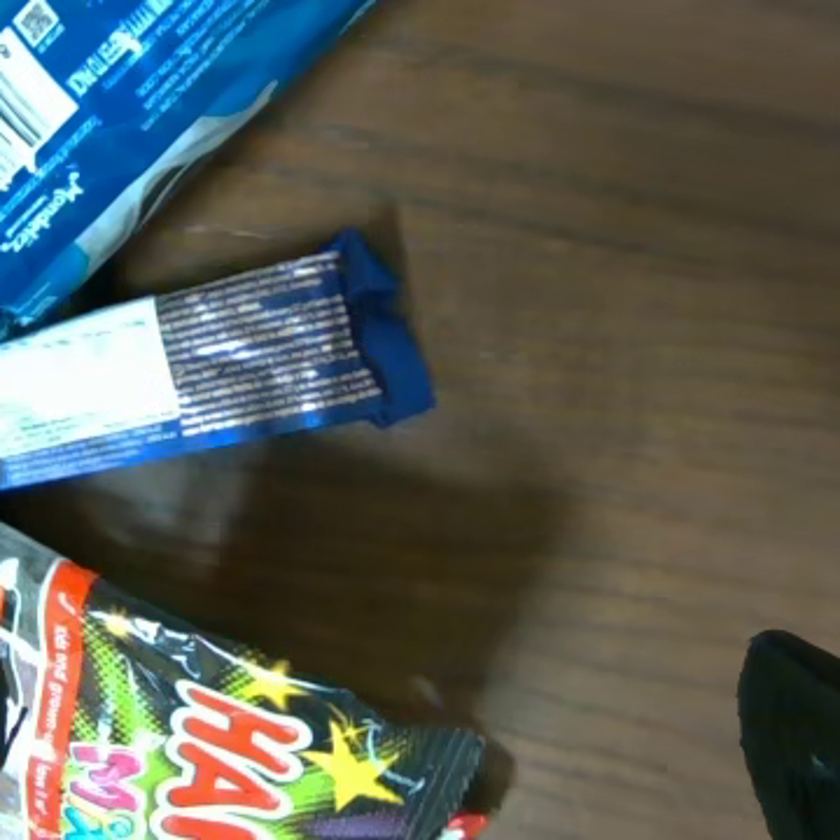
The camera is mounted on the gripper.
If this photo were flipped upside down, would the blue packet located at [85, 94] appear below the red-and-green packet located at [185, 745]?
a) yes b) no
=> a
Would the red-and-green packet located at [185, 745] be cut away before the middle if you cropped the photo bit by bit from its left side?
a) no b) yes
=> b
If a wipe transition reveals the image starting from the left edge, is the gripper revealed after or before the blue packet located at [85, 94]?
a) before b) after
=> b
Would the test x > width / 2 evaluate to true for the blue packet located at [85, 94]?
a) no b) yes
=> a
